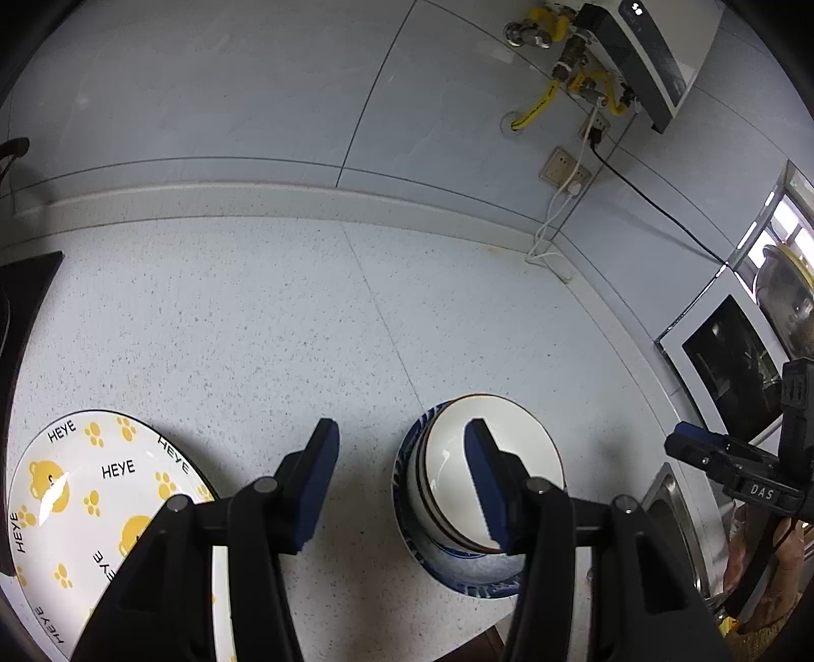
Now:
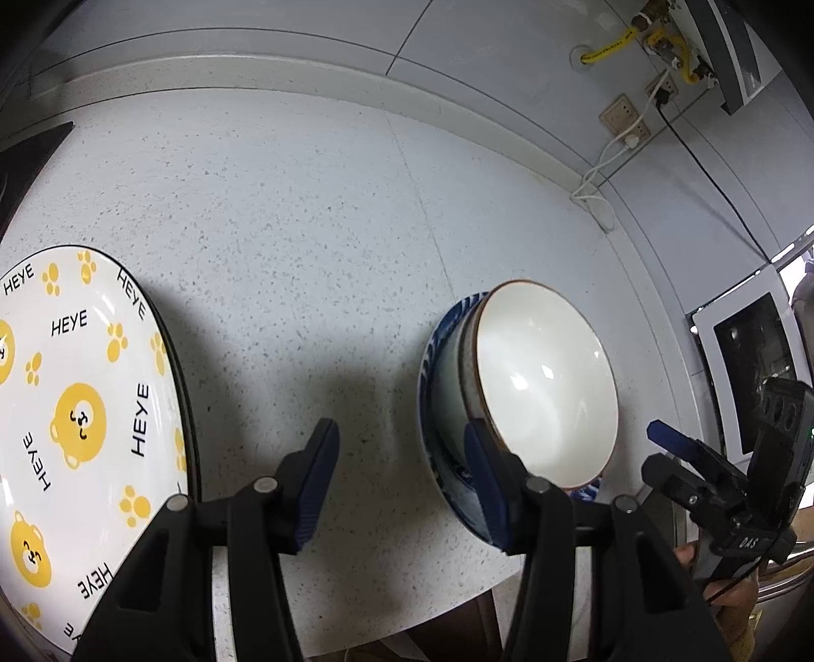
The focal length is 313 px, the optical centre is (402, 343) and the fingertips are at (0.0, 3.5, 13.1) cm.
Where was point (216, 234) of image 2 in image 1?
[217, 380]
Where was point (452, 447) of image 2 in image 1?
[428, 531]
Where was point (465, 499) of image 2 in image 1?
[449, 564]
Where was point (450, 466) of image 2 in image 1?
[431, 541]
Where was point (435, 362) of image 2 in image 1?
[405, 471]
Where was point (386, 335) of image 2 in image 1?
[367, 449]
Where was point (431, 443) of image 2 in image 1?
[412, 529]
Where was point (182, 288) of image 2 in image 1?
[200, 431]
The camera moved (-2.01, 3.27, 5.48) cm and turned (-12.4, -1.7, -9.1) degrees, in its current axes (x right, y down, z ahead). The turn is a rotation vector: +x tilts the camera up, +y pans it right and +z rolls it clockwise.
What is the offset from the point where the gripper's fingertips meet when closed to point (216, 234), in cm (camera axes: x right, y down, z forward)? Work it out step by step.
In image 1: (217, 380)
Lens distortion: too large to triangulate
Estimated depth ≈ 18.0 cm
Right of the camera ≈ -12.9 cm
Down from the camera ≈ -7.5 cm
Offset = (right, down, depth) − fingertips = (-12.9, -7.5, 18.0) − (0.0, 3.5, 13.1) = (-12.9, -11.0, 4.9) cm
Between the fingers? no
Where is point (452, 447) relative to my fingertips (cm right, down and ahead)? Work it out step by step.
In image 1: (428, 531)
Lens distortion: too large to triangulate
Estimated depth ≈ 13.7 cm
Right of the camera ≈ 2.3 cm
Down from the camera ≈ 4.8 cm
Offset = (right, down, depth) − fingertips = (2.3, 4.8, 13.7) − (0.0, 3.5, 13.1) = (2.3, 1.3, 0.6) cm
Between the fingers? maybe
